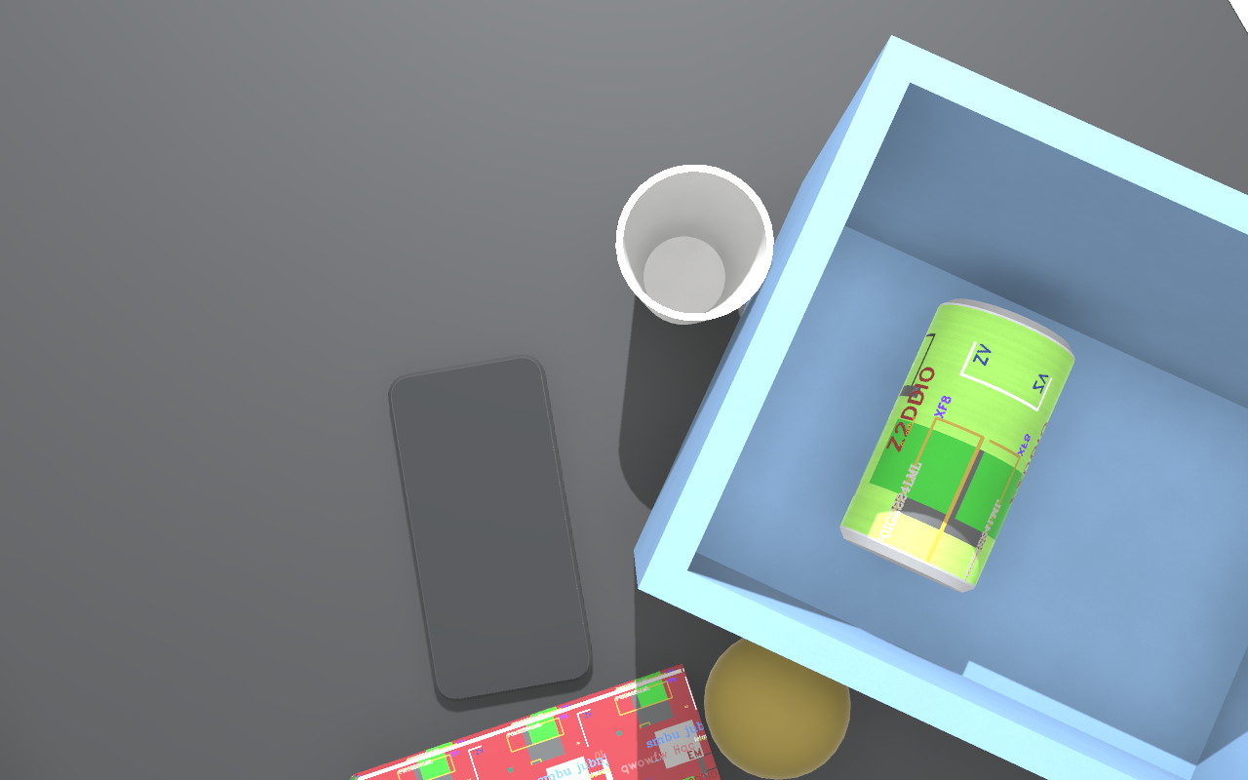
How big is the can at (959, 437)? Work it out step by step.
Real span ~ 12.2 cm
Opposite edges: (902, 567), (1015, 313)
Span in pixels = sqrt((1015 - 902)**2 + (567 - 313)**2) = 278 px
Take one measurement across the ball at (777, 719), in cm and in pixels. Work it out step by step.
Real span ~ 6.3 cm
Opposite edges: (706, 686), (836, 747)
Span in pixels = sqrt((836 - 706)**2 + (747 - 686)**2) = 144 px
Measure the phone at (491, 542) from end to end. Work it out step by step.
Real span ~ 15.9 cm
Opposite edges: (462, 365), (517, 691)
Span in pixels = sqrt((517 - 462)**2 + (691 - 365)**2) = 331 px
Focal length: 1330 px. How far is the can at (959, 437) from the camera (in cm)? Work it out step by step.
Depth = focal length * real span / span in pixels = 1330 * 12.2 / 278 = 58.4 cm
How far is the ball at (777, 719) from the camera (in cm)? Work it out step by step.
Depth = focal length * real span / span in pixels = 1330 * 6.3 / 144 = 58.2 cm
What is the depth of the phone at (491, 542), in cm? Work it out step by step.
Depth = focal length * real span / span in pixels = 1330 * 15.9 / 331 = 63.9 cm
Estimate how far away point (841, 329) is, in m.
0.650
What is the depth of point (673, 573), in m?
0.427
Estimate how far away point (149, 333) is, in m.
0.653
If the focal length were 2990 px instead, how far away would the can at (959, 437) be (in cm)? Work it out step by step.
Depth = focal length * real span / span in pixels = 2990 * 12.2 / 278 = 131.2 cm
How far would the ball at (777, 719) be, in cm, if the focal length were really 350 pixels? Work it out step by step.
Depth = focal length * real span / span in pixels = 350 * 6.3 / 144 = 15.3 cm
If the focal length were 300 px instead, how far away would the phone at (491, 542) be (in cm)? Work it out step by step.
Depth = focal length * real span / span in pixels = 300 * 15.9 / 331 = 14.4 cm
